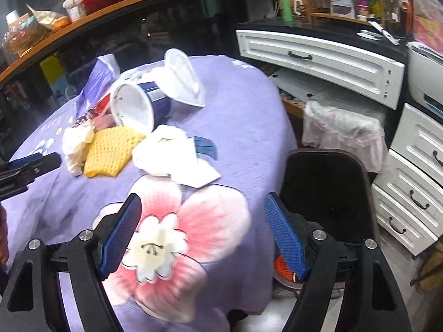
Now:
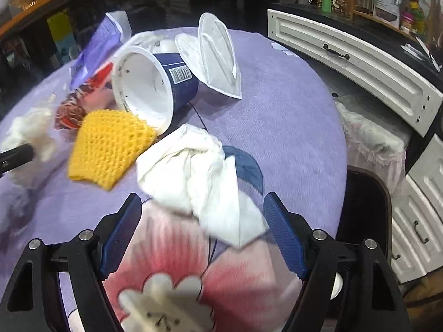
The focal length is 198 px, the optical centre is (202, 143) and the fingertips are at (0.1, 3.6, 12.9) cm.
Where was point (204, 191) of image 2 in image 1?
[175, 159]
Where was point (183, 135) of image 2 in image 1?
[160, 131]
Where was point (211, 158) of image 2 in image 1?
[179, 141]
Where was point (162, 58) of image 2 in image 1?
[143, 86]
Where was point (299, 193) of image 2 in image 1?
[241, 155]
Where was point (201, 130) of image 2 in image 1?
[172, 127]
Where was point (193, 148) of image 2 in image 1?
[167, 138]
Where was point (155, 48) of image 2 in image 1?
[139, 79]
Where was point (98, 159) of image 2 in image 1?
[106, 158]
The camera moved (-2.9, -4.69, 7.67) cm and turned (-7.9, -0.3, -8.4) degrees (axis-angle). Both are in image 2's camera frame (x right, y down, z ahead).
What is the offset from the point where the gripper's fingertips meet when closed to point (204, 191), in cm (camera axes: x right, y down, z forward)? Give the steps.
Match in image 1: (175, 159)
Lens distortion: small
Without the rotation = (175, 159) rotated by (7.9, 0.3, 8.4) degrees = (176, 128)
Shift in y = 128 - 191 = -63 px
Pixels from centre = 128 - 143 = -15 px
Depth = (focal length × move down - pixels from centre × move ahead) / shift = (198 × (-4.69) - (-15) × 7.67) / (-63) = (-928.62 - (-115.05)) / (-63) = -813.57 / (-63) = 12.9 cm
Right of the camera = (x - centre x) × depth / focal length = (204 - 202) × 12.9 / 198 = 0.1 cm
Down from the camera = (y - centre y) × depth / focal length = (191 - 143) × 12.9 / 198 = 3.1 cm
From the fingertips = (right, down, depth) - fingertips = (0.1, 3.1, 12.9) - (0.1, 3.6, 12.9) = (0.0, -0.5, 0.0) cm
Would closing now pinch that exact spot? yes
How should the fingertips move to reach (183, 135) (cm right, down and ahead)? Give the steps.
Match in image 1: (160, 131)
Lens distortion: small
Without the rotation = (160, 131) rotated by (7.9, 0.3, 8.4) degrees = (165, 97)
Shift in y = 97 - 135 = -38 px
Pixels from centre = 97 - 143 = -46 px
Depth = (focal length × move down - pixels from centre × move ahead) / shift = (198 × (-4.69) - (-46) × 7.67) / (-38) = (-928.62 - (-352.82)) / (-38) = -575.8 / (-38) = 15.2 cm
Right of the camera = (x - centre x) × depth / focal length = (183 - 202) × 15.2 / 198 = -1.5 cm
Down from the camera = (y - centre y) × depth / focal length = (135 - 143) × 15.2 / 198 = -0.6 cm
From the fingertips = (right, down, depth) - fingertips = (-1.5, -0.6, 15.2) - (0.1, 3.6, 12.9) = (-1.6, -4.2, 2.3) cm
Would closing now pinch that exact spot? no
